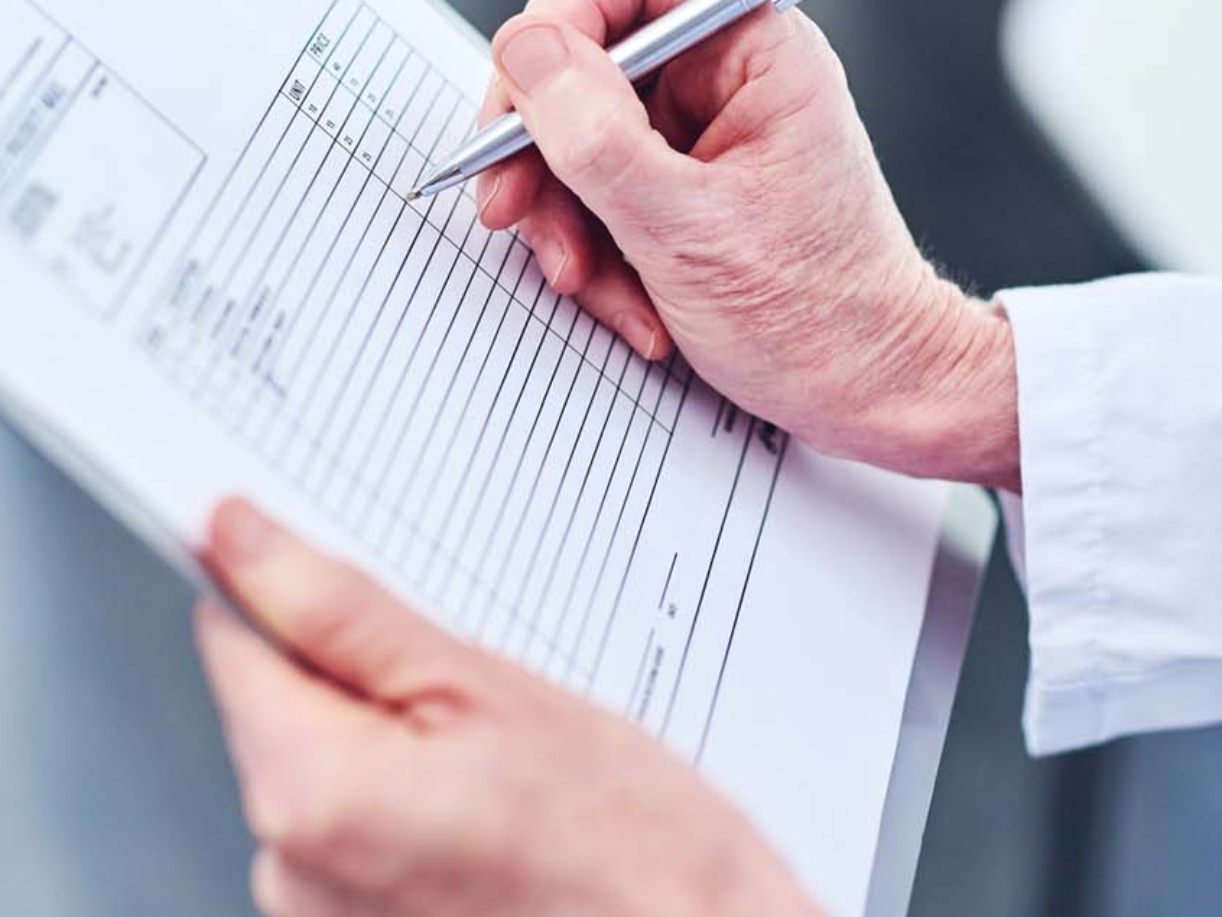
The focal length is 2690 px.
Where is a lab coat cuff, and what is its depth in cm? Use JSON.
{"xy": [1060, 513], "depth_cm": 59.1}
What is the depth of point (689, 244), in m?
0.546
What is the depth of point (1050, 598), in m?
0.594
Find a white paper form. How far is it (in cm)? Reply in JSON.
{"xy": [252, 224], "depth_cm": 49.0}
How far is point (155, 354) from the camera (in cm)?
45.5
